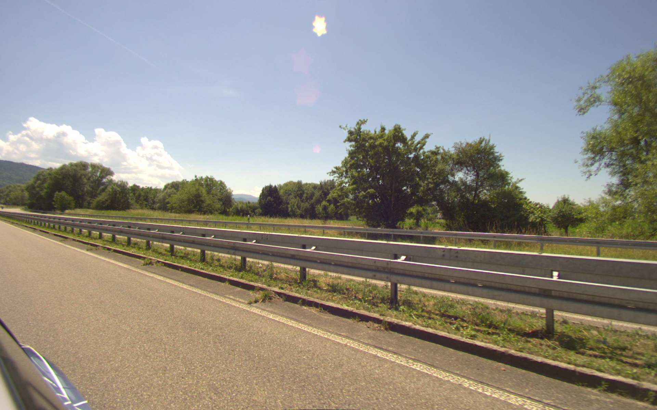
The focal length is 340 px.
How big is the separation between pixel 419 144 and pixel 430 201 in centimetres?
400

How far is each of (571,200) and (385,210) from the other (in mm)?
23623

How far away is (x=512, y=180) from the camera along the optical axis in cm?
2128

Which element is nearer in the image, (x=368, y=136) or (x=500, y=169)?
(x=500, y=169)

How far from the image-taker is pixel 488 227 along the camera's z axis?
20750 mm

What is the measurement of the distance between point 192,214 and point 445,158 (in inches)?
1422

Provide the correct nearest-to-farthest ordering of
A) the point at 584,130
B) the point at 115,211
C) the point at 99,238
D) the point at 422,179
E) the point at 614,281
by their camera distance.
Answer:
the point at 614,281 < the point at 99,238 < the point at 584,130 < the point at 422,179 < the point at 115,211

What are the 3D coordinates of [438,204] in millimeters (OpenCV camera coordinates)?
(7656, 46, 22704)

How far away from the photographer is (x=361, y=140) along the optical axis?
25.2 metres

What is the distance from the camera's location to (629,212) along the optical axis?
2117 cm

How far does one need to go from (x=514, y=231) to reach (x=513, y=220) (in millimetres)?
668

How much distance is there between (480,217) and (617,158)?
830 cm

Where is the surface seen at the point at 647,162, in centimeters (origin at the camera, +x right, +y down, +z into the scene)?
(1607, -198, 1690)

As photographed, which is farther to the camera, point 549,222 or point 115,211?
point 115,211

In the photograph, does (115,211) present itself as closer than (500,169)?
No

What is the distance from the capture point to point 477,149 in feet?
69.2

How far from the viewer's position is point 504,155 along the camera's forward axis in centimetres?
2034

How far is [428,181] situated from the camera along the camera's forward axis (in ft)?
73.4

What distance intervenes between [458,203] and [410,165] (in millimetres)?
4002

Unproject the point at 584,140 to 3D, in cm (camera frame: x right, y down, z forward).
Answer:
(1612, -382, 2106)

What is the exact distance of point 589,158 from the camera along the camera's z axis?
69.3 feet

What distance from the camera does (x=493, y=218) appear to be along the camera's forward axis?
20.7m

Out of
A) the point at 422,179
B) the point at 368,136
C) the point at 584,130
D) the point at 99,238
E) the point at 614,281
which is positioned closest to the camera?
the point at 614,281
